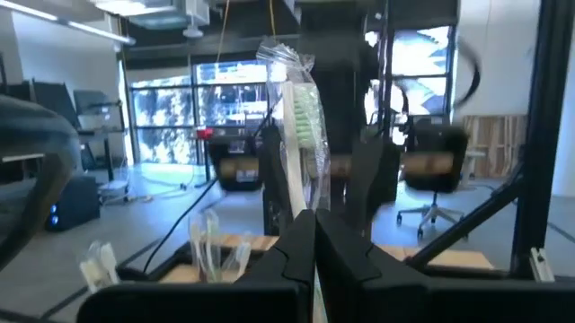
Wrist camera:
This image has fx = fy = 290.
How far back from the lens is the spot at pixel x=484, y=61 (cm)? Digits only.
385.9
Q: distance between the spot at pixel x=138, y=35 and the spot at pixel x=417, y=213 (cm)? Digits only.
506.9
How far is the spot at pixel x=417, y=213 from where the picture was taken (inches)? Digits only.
128.9
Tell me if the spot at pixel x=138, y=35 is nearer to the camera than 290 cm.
No.
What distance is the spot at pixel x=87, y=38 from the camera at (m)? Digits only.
4.385
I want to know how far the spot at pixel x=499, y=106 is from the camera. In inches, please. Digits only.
154.7
